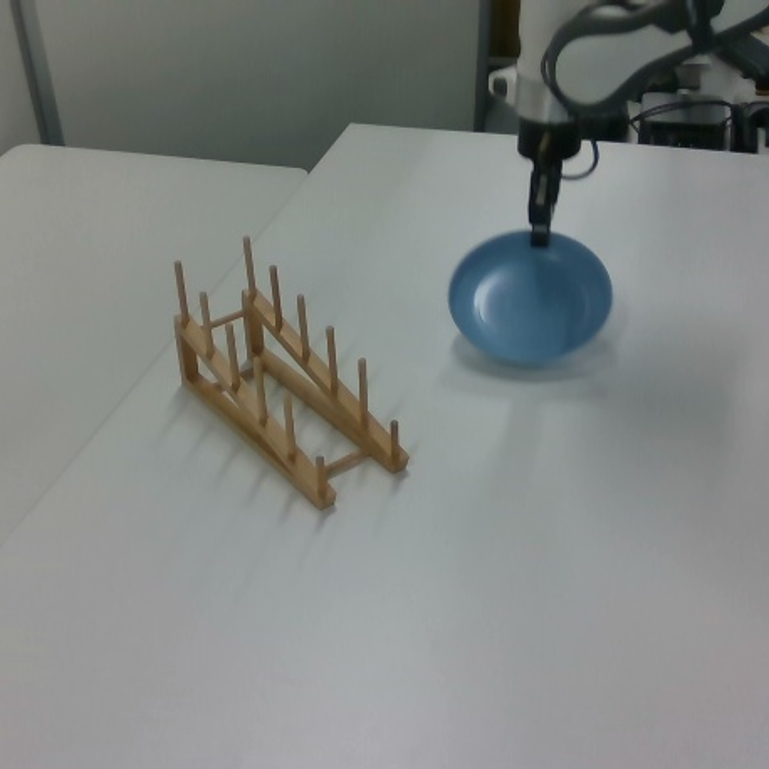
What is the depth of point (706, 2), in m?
0.94
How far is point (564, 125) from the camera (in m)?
1.20
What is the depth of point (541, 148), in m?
1.21
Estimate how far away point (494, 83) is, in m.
1.24
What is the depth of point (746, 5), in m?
0.93
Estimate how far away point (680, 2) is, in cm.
95.3
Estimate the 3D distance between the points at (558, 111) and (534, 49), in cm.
7.6
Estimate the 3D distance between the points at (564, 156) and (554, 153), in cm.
1.5
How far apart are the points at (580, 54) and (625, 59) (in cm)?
4.4
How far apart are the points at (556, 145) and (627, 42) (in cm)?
21.2
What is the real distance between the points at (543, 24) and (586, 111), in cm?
12.4
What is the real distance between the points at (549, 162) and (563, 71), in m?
0.19
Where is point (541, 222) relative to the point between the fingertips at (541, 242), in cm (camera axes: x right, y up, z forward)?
-1.4, 1.6, -5.6
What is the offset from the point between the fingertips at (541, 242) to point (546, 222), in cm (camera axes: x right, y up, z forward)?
-0.8, 1.6, -5.8
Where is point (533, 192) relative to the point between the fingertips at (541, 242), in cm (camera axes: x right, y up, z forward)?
-2.6, 5.2, -6.2
